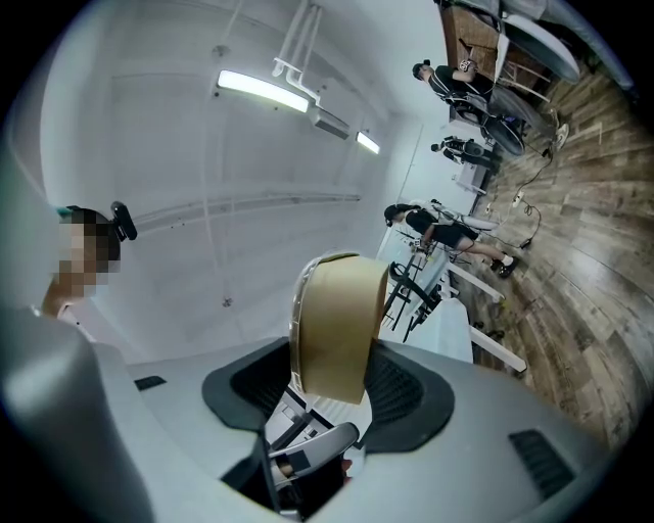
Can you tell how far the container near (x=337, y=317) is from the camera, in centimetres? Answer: 9.5 centimetres or so.
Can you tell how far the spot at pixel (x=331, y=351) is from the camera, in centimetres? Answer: 9.5 centimetres or so.
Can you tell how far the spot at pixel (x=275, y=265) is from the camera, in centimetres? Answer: 331.0 centimetres or so.
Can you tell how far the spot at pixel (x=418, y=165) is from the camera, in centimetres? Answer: 343.6 centimetres or so.
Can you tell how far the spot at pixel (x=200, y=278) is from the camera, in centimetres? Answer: 203.4 centimetres or so.
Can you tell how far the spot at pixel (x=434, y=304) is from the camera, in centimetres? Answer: 105.8 centimetres or so.
